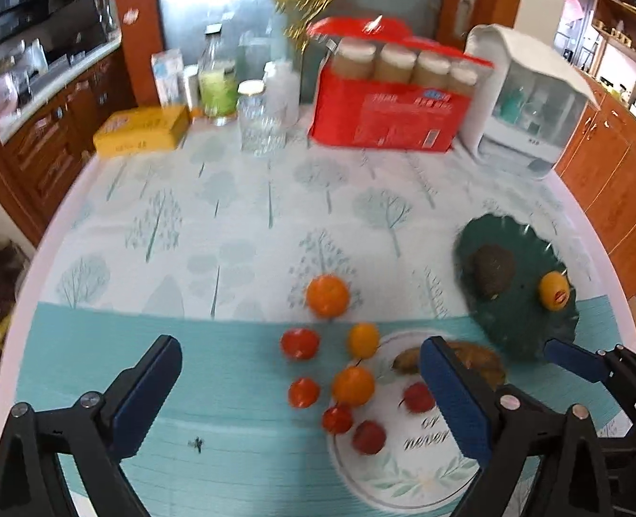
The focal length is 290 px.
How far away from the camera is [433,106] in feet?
1.38

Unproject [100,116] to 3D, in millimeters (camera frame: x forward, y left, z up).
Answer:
(1222, 1274, 851)

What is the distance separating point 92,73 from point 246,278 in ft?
5.85

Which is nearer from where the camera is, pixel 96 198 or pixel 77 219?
pixel 77 219

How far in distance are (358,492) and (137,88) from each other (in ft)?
2.63

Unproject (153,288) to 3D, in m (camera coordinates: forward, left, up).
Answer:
(0.306, 0.194, -0.037)

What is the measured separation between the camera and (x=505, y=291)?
0.34 m

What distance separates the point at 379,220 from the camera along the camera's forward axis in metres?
0.40

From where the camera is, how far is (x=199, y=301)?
306mm

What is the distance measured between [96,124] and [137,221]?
59.61 inches

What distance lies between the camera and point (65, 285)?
0.29m

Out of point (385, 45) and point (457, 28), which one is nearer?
point (385, 45)

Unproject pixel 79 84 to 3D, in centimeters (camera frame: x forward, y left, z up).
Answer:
(96.0, 126.3, 94.5)

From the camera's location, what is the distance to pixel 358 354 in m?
0.27

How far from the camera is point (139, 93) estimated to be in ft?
1.63

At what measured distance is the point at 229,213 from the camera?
384 mm

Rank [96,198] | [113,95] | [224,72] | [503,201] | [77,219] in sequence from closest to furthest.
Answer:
[77,219], [96,198], [224,72], [503,201], [113,95]

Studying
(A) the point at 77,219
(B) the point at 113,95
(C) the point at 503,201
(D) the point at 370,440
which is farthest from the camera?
(B) the point at 113,95

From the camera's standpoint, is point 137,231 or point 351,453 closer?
point 351,453

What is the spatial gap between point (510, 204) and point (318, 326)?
1.449 feet

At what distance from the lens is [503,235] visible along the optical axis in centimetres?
39.7

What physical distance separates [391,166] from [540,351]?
37.7 centimetres

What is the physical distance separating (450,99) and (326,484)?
560mm
